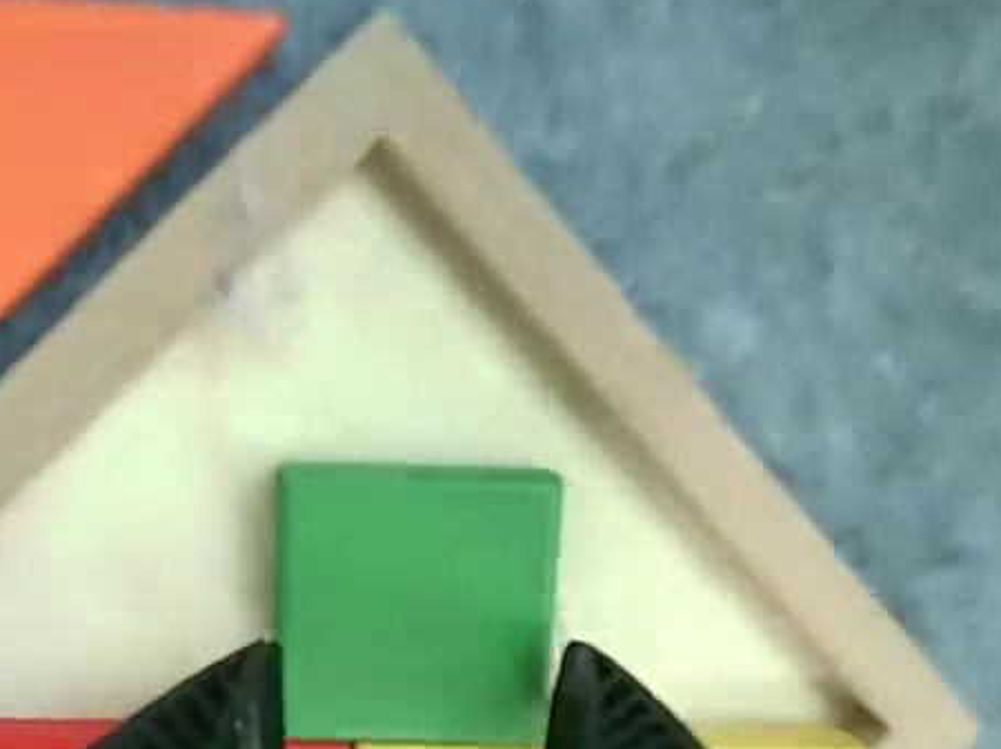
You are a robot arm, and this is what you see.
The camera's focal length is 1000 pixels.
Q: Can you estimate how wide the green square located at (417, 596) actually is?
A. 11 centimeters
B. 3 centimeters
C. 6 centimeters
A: B.
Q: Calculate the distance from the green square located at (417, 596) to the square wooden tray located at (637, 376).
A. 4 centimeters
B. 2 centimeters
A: A.
